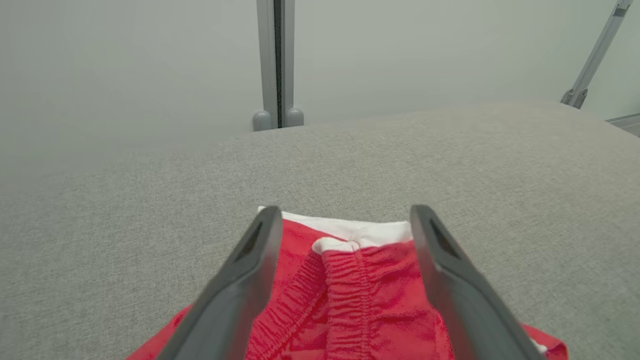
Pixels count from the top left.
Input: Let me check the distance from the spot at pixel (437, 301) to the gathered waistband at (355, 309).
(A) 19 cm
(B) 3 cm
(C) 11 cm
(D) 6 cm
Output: (D)
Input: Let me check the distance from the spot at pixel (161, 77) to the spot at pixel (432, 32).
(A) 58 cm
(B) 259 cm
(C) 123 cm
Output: (A)
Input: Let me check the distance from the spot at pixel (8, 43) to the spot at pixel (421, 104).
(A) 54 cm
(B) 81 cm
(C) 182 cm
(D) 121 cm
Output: (B)
